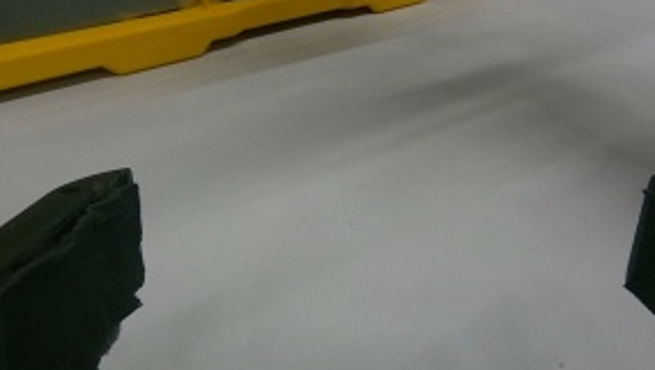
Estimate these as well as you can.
The extra depth of the spot at 532,95 over the spot at 224,359 is 13.5 cm.
The spot at 633,63 sits 33.3 cm from the camera.
Out of the spot at 148,196 and the spot at 157,366, closest to the camera is the spot at 157,366.
The range from the camera to the spot at 433,322 is 17.0 cm.
The spot at 279,173 has a depth from the camera of 22.4 cm.
The spot at 148,196 and the spot at 157,366 are 7.8 cm apart.
